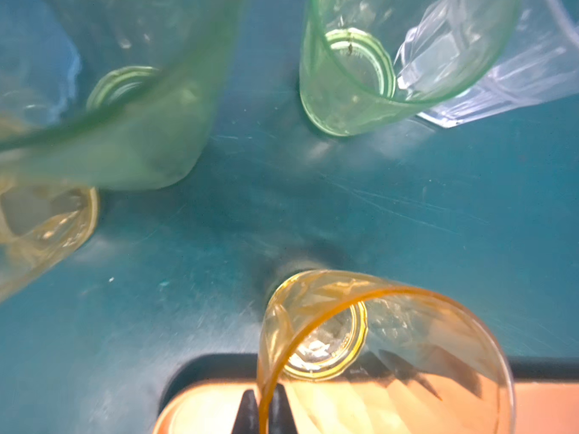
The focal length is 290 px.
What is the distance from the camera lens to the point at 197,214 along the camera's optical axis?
167mm

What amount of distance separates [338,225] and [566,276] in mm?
175

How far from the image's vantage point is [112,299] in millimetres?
156

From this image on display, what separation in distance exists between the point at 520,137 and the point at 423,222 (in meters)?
0.09

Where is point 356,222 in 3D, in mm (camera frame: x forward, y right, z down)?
(190, 42, 4)

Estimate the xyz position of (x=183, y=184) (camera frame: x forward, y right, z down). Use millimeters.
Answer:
(165, -64, -18)

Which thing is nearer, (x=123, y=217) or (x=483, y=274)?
(x=123, y=217)

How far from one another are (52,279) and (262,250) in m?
0.12

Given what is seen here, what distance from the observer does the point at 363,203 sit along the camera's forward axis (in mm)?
191

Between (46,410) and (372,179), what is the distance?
237 mm

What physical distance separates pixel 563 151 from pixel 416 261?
12.9cm

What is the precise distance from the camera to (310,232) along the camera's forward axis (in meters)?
0.18

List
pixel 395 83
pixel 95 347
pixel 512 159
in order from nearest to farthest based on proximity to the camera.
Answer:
pixel 95 347, pixel 395 83, pixel 512 159

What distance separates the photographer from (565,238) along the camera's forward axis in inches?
8.89

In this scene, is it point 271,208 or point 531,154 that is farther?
point 531,154

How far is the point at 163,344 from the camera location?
0.533 feet

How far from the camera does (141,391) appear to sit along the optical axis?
0.523 feet

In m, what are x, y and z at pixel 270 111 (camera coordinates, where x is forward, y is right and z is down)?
(0.177, -0.013, -0.059)

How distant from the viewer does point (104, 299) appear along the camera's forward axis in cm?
15.5

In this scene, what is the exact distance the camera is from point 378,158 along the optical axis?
0.19 metres

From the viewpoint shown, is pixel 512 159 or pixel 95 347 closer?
pixel 95 347

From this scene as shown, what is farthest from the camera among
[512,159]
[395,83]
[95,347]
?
[512,159]

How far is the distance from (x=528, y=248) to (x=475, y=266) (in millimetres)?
43
